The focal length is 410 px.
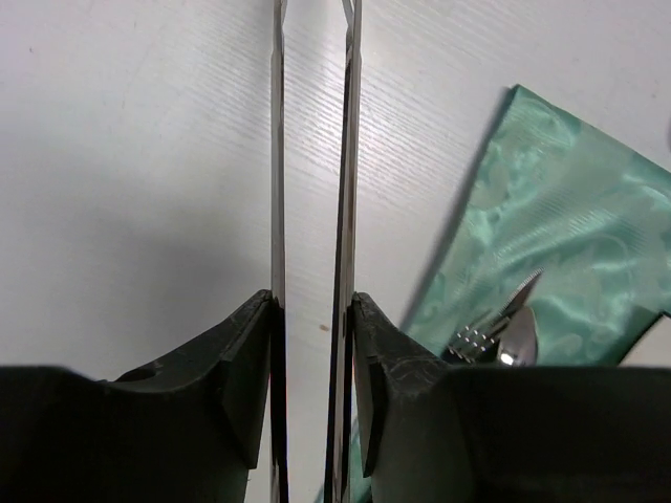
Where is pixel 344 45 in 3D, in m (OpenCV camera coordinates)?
(0.009, -0.116, 0.227)

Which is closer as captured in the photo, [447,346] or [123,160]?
[123,160]

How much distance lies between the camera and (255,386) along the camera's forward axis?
0.386 feet

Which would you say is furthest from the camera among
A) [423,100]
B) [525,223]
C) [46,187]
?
[525,223]

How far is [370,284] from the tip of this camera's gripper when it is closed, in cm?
11.6

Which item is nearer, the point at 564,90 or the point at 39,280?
the point at 39,280

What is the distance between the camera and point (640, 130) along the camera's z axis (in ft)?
0.913

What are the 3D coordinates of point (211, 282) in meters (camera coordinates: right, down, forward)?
(-0.068, 0.016, 0.240)

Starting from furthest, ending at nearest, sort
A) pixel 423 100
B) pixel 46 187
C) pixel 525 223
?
pixel 525 223 → pixel 423 100 → pixel 46 187

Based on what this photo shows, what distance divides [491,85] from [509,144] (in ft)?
0.122

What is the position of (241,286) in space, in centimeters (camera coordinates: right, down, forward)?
(-5.1, 1.8, 24.5)

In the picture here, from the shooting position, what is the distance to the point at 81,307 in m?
0.229

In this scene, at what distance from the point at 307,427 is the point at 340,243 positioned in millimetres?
125

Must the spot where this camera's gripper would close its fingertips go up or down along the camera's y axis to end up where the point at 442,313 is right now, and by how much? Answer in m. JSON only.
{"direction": "down", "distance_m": 0.021}

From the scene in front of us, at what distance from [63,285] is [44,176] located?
59 millimetres

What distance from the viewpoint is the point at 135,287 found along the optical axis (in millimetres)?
232

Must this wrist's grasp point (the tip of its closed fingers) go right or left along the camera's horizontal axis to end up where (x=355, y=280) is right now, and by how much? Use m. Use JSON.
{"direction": "right", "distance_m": 0.023}

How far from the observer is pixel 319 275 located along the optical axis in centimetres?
25.3

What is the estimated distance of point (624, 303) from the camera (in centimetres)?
30.2

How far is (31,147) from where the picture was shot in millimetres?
207

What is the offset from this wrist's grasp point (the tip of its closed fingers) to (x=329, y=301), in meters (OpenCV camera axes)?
(0.007, 0.012, 0.108)

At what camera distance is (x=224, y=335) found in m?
0.100

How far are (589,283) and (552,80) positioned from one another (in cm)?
14.3

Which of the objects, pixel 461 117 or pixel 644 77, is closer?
pixel 461 117

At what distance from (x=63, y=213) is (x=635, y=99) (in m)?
0.361

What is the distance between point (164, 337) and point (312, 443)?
12.2cm

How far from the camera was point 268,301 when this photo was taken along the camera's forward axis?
140mm
